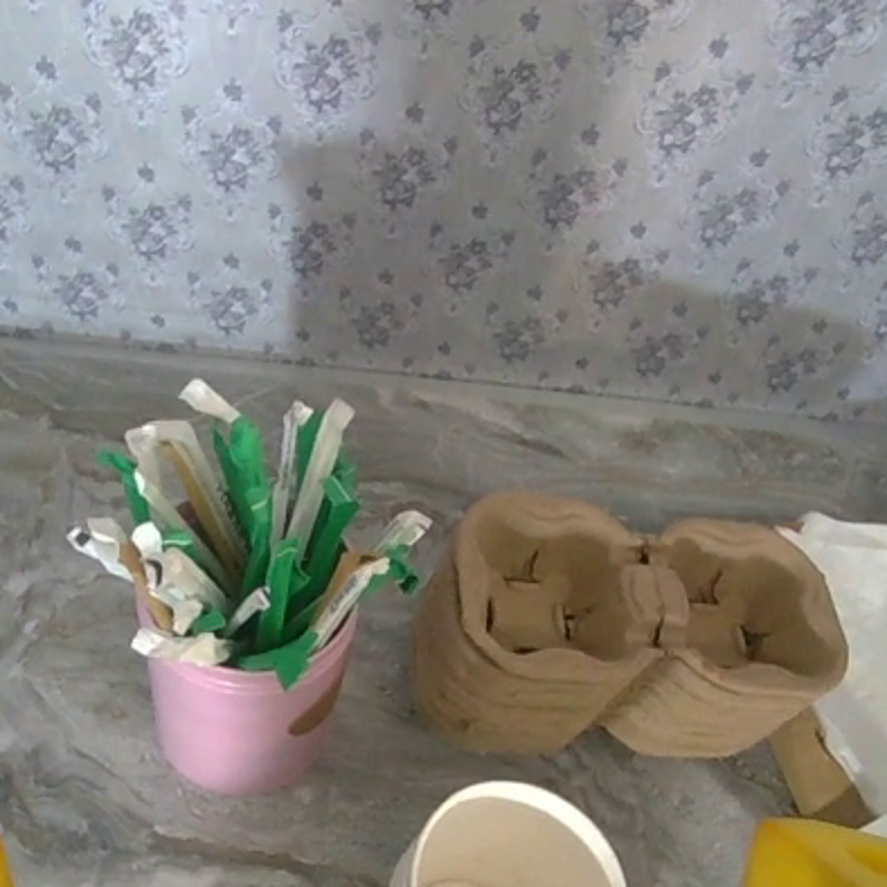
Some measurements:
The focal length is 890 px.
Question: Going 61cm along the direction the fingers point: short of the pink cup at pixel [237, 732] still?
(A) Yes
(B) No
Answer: B

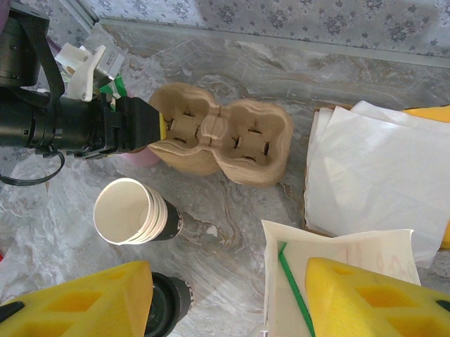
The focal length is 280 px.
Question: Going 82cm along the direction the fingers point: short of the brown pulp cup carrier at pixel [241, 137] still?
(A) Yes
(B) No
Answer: B

